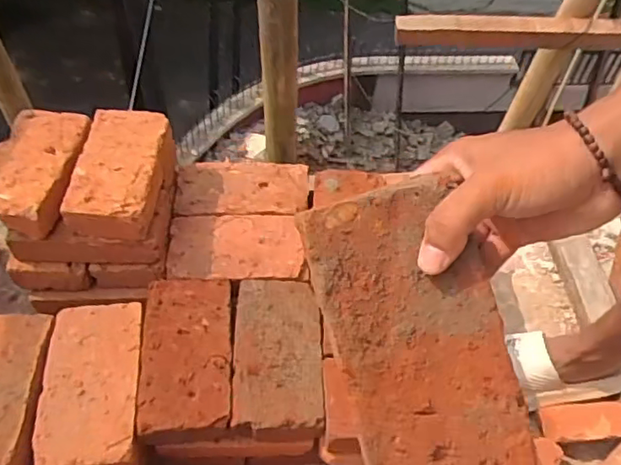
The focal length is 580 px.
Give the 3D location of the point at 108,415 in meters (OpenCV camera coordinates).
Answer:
(-0.218, 0.198, 0.624)

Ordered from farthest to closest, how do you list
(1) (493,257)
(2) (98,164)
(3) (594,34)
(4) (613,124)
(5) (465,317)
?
(3) (594,34), (2) (98,164), (1) (493,257), (5) (465,317), (4) (613,124)

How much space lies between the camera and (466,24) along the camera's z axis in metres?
1.132

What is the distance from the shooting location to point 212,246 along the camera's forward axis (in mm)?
779

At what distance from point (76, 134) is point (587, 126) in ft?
2.136

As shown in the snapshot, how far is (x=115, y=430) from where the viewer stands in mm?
614

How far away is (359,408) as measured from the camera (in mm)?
340

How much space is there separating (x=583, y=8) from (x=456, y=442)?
1.057 m

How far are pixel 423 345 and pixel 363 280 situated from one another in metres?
0.053

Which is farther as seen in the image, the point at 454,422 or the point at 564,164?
the point at 454,422

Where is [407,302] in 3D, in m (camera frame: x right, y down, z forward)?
(0.056, 0.041, 0.336)

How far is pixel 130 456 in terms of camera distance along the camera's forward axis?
60.5cm

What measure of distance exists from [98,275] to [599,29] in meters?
1.031

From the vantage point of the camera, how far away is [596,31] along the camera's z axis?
112.8cm

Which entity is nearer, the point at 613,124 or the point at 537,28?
the point at 613,124

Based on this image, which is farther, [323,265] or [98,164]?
[98,164]

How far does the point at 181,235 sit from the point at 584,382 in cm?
61.3

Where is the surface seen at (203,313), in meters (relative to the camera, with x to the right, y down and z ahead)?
(-0.132, 0.100, 0.712)

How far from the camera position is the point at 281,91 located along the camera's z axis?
1.165m

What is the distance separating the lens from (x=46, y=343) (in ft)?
2.203

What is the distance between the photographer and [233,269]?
2.494 ft

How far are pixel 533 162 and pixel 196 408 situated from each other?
46.8 centimetres

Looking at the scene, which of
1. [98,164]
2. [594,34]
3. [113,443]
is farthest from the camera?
[594,34]
